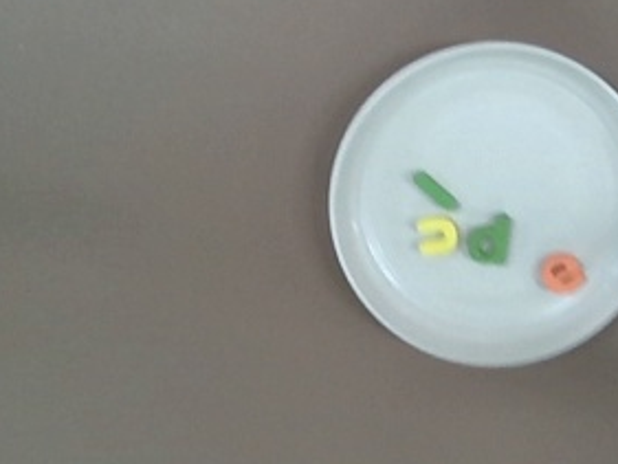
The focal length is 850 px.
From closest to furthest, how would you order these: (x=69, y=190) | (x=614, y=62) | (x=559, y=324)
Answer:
1. (x=614, y=62)
2. (x=559, y=324)
3. (x=69, y=190)

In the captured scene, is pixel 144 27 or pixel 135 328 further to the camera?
pixel 135 328

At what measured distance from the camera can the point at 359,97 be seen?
0.522 metres

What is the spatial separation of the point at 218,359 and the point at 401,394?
0.122 m

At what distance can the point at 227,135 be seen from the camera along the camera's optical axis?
0.542m

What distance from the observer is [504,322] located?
0.533 meters

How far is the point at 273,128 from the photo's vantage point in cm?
53.6

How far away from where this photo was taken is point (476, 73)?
0.500 m

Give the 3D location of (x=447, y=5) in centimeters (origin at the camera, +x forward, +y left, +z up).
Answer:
(49.8, -8.3, 13.6)

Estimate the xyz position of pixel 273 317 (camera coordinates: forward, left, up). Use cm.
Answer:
(56.7, 2.1, -5.5)

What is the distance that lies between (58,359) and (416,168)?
272mm

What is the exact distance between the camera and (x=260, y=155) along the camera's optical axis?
0.542 m

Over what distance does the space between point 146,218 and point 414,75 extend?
19.6 centimetres

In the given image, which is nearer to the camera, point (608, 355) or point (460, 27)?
point (460, 27)

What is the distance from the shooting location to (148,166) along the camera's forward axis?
1.822 feet

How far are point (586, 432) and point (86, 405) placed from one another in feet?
1.095

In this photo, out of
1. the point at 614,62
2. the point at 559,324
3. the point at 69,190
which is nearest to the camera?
the point at 614,62

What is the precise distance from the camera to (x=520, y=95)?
19.73 inches

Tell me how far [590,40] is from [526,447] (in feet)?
0.884

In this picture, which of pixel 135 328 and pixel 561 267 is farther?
pixel 135 328

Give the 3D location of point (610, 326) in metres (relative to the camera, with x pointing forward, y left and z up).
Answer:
(0.531, -0.194, -0.062)

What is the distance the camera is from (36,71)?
55.1 cm

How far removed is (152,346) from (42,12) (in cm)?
22.2
